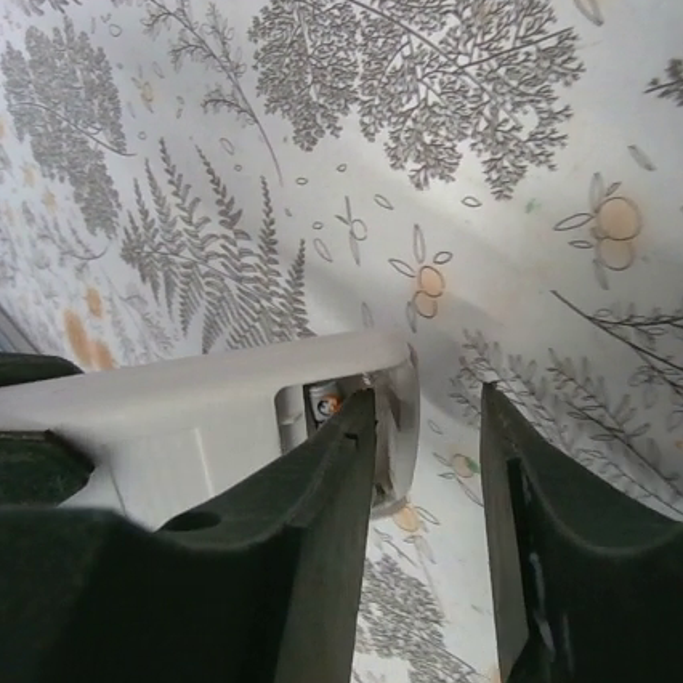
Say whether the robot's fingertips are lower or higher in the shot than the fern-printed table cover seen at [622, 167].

lower

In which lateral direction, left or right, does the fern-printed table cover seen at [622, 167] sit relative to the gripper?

right

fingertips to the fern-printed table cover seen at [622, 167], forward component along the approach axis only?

3.1cm

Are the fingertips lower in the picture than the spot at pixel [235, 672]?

no

